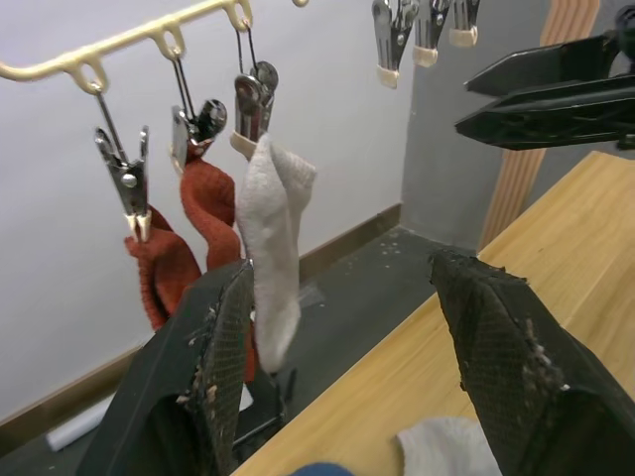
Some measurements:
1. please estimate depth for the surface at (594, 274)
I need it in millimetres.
361 mm
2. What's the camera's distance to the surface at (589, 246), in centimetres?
38.9 cm
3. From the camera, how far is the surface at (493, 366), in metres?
0.073 m
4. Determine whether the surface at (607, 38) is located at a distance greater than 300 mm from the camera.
no
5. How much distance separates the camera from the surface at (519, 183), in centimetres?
53.4 cm
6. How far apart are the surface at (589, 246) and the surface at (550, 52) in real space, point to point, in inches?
10.6 in
